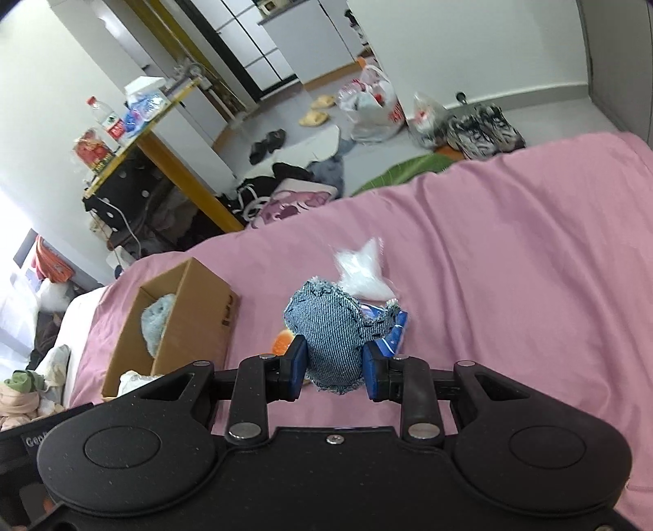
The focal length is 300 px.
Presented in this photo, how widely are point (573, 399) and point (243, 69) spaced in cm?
325.0

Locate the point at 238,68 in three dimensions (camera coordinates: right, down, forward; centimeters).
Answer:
(-95.6, -197.9, 240.8)

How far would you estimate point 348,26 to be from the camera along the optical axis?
1.67 meters

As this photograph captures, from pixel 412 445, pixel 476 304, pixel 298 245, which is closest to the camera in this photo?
pixel 412 445

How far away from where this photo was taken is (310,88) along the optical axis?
214.8 cm

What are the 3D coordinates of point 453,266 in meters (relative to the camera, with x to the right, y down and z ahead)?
(0.108, -0.003, 0.266)

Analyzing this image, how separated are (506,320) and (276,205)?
41.36 inches

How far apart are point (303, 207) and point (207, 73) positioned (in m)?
2.32

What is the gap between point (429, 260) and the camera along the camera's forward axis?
28.8 centimetres

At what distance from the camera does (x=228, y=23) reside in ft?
6.54

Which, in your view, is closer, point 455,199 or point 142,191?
point 455,199

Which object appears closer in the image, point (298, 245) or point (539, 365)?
point (539, 365)

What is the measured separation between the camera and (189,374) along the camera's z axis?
0.268 feet

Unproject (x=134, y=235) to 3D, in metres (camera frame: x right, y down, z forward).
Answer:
(-0.906, -0.160, 1.156)

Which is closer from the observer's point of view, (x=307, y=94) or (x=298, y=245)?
(x=298, y=245)

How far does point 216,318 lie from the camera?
14.15 inches

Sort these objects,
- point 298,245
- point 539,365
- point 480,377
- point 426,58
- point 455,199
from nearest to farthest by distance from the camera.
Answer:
point 480,377, point 539,365, point 455,199, point 298,245, point 426,58

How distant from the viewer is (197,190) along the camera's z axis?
100.6cm

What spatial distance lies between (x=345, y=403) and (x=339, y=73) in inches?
94.78

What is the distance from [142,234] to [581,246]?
4.922 feet

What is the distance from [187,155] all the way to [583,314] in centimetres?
176.0

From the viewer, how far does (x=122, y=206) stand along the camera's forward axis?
3.660ft

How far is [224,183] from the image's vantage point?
1692 mm
